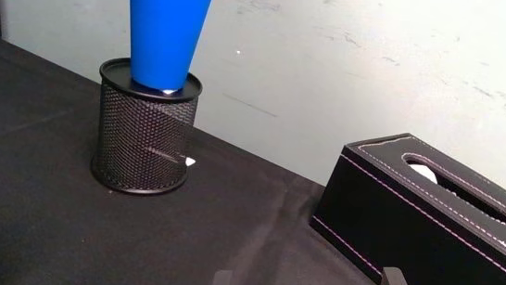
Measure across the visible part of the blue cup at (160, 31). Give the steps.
Real span ≈ 5.0 cm
Edges: (130, 22), (196, 43)
Apparent span = √((196 − 130)² + (43 − 22)²) = 69 px
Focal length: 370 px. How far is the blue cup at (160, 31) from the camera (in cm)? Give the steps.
Depth = focal length × real span ÷ apparent span = 370 × 5.0 ÷ 69 = 26.8 cm
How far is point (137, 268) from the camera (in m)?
0.261
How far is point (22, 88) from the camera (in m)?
0.418
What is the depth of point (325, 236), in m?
0.355
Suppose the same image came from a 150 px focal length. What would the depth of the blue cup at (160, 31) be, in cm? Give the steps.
Depth = focal length × real span ÷ apparent span = 150 × 5.0 ÷ 69 = 10.9 cm
